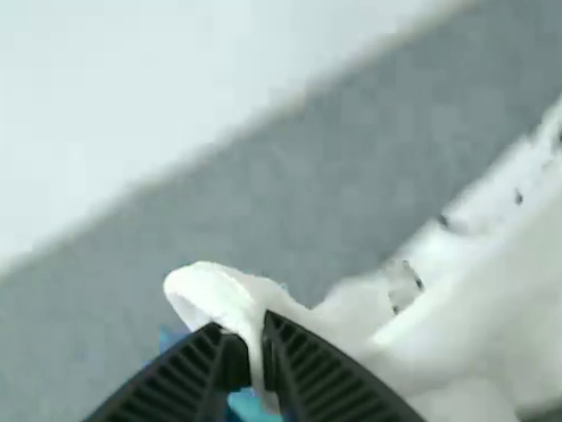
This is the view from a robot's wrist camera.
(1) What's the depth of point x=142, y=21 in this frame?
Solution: About 41.9cm.
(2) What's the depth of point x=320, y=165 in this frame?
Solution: About 43.4cm.
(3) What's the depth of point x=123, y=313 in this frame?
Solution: About 42.9cm.
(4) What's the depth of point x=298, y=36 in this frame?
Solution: About 47.3cm.
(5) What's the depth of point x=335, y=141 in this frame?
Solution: About 44.1cm.
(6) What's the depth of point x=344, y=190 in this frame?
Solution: About 41.3cm.
